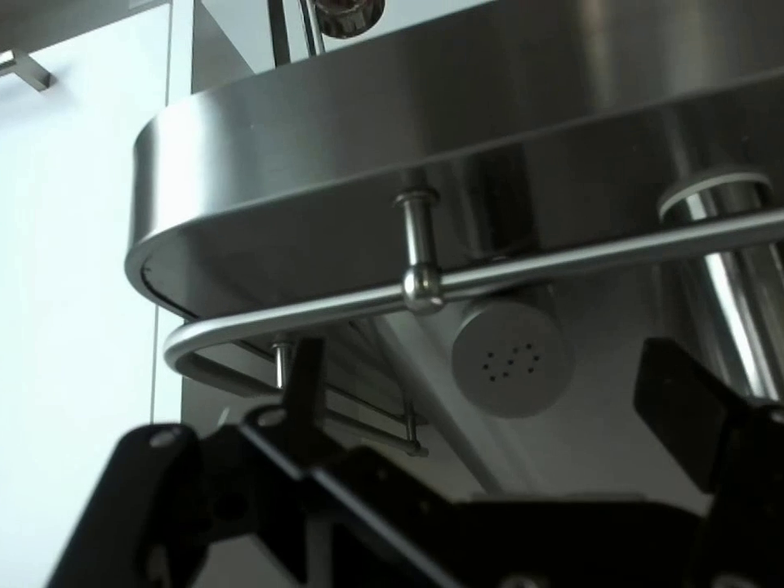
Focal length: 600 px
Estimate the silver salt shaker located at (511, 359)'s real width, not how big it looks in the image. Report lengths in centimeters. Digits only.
3.5

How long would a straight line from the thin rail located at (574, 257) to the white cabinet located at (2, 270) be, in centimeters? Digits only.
43.2

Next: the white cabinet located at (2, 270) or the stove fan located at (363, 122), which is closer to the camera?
stove fan

